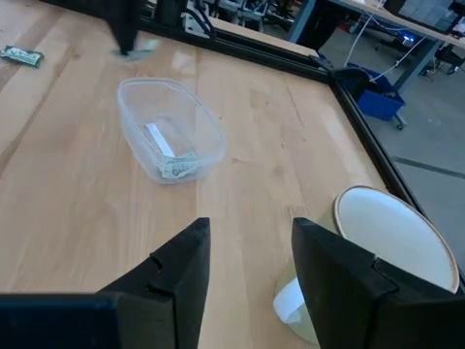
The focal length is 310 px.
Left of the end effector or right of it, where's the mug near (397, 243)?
right
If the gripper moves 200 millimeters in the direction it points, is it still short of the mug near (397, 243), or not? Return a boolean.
false
